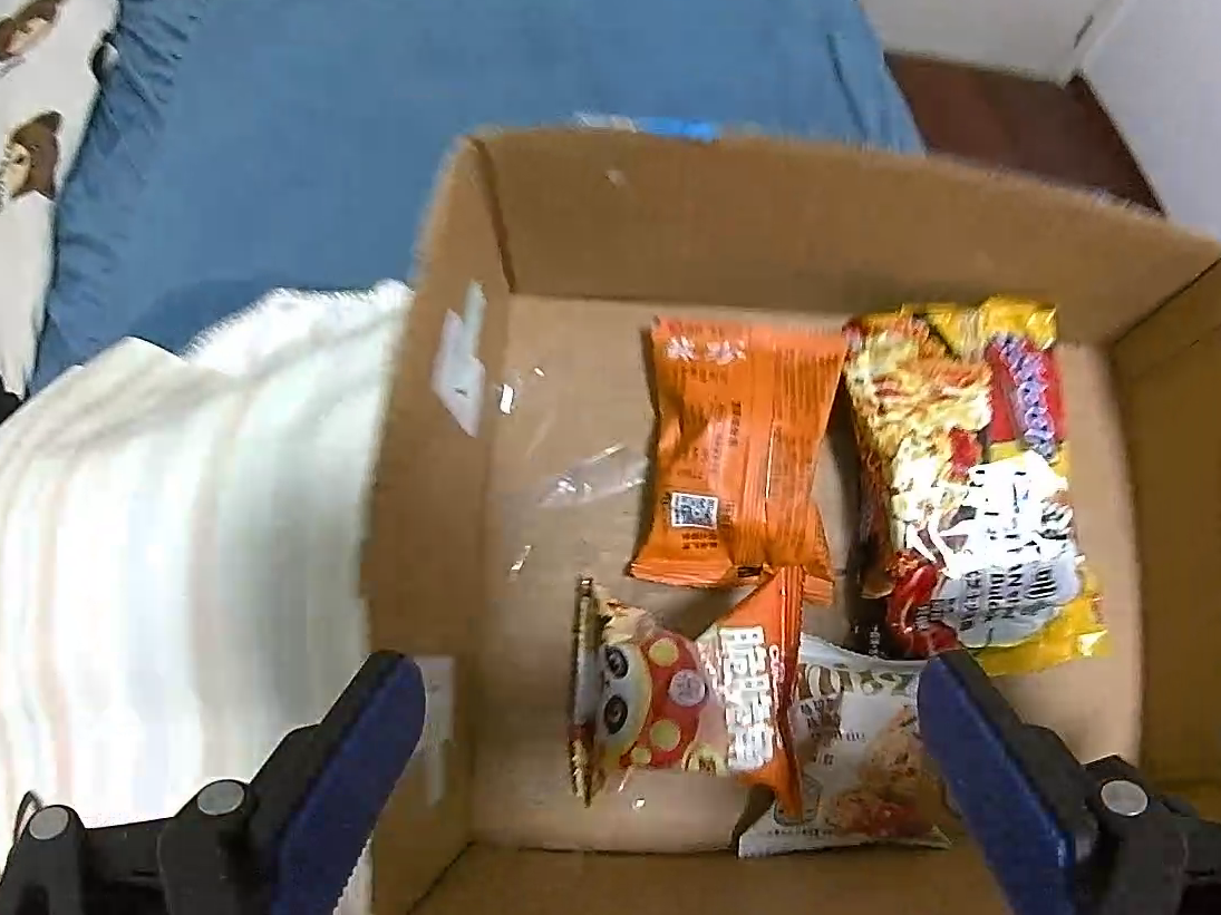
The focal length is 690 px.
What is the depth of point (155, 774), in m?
0.205
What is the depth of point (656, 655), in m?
0.199
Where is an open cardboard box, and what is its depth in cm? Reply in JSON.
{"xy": [832, 221], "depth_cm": 22.4}
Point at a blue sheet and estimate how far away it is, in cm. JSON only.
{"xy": [464, 76], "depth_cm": 74.7}
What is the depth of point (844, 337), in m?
0.260
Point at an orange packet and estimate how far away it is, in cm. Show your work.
Pixel: (743, 455)
Endpoints: (729, 589), (747, 322)
Apparent span = sqrt((747 - 729)^2 + (589 - 322)^2) = 268 px
Physical span ≈ 10.1 cm
Depth = focal length * physical span / apparent span = 690 * 10.1 / 268 = 26.0 cm
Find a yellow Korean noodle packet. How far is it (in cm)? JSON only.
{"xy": [977, 488], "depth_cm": 23.3}
